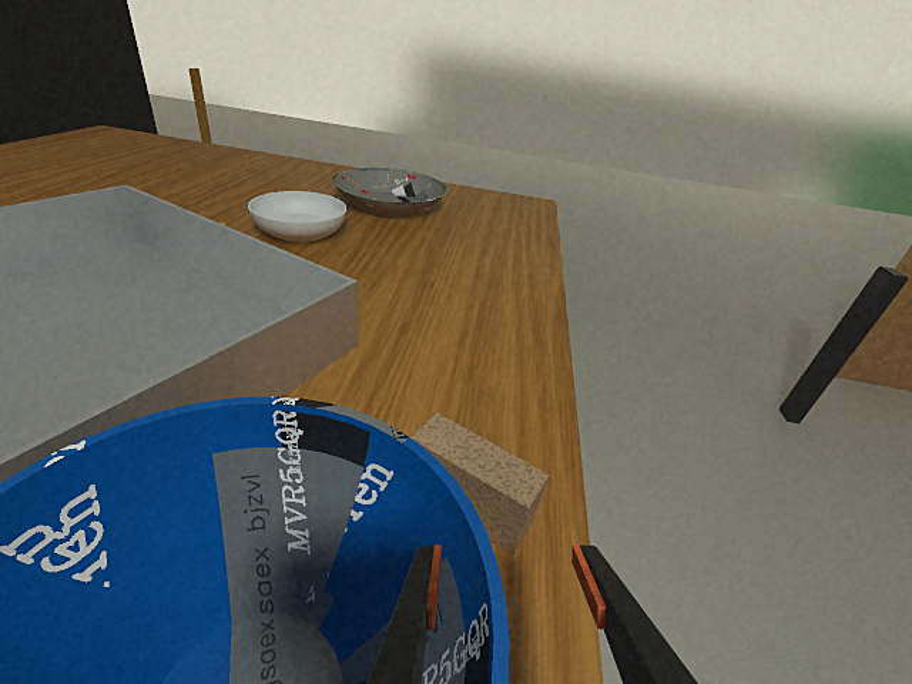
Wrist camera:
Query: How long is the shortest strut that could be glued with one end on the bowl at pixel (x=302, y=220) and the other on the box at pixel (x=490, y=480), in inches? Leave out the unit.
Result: 11
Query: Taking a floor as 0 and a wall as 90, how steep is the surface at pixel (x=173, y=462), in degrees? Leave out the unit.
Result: 71
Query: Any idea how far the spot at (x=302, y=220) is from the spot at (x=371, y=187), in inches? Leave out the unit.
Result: 6
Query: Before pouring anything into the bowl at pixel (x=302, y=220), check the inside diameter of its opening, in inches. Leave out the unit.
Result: 4
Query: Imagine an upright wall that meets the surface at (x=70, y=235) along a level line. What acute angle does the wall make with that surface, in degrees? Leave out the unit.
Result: 0
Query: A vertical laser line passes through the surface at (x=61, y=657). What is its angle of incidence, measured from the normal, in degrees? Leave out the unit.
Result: 57
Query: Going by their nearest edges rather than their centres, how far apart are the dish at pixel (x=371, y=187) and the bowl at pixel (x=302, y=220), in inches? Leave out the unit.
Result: 1
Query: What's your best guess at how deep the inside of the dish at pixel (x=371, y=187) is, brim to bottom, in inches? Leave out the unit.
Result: 1
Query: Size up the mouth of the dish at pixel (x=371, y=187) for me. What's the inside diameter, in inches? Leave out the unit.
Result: 5
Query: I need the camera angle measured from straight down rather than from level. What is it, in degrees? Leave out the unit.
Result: 56
